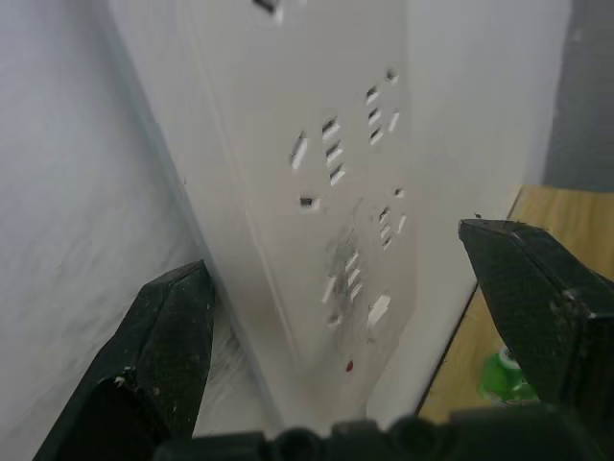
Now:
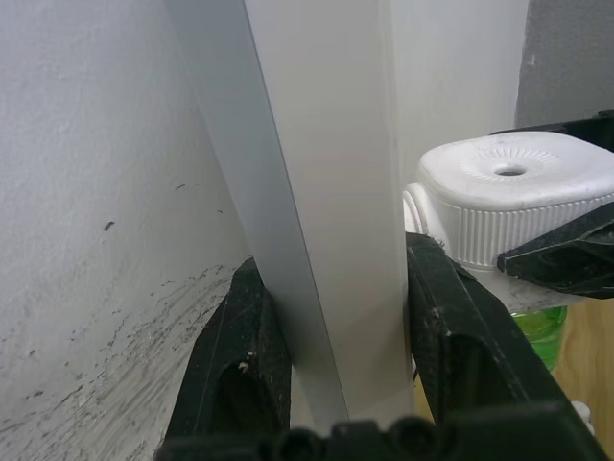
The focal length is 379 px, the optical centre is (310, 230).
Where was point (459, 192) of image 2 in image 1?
moved
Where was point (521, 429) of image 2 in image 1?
on the gripper
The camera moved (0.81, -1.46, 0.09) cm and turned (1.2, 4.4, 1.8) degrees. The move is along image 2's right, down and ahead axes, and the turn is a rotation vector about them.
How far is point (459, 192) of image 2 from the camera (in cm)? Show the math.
Match in image 1: it moved, so can't triangulate
Depth ≈ 10.5 cm
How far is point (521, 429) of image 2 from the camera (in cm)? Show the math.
Match in image 1: it moves with the camera, so can't triangulate
Depth ≈ 5.0 cm
